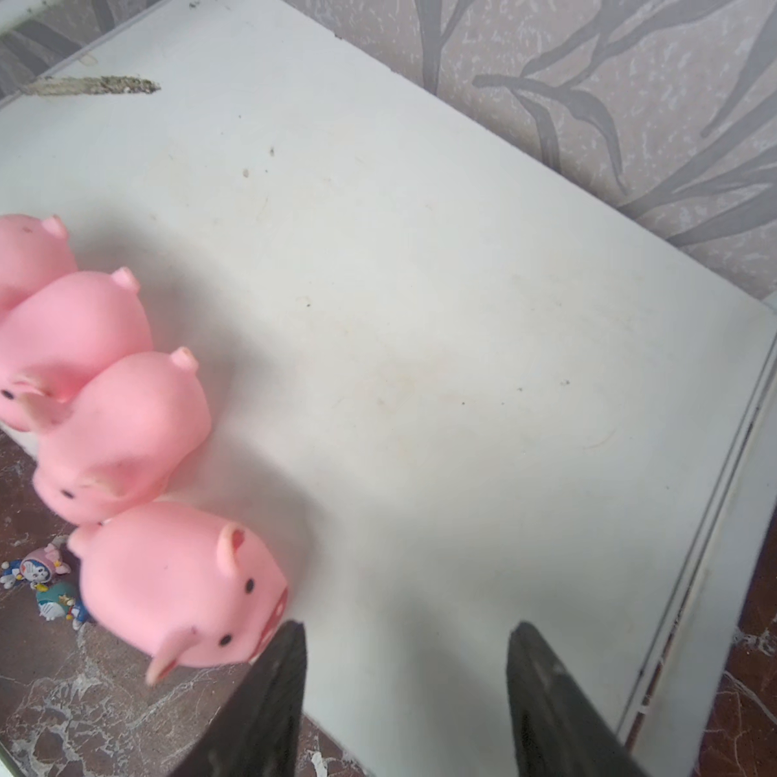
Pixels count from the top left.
<question>fingertips to the pig at (4, 260) under 8 centimetres? (yes/no)</question>
<answer>no</answer>
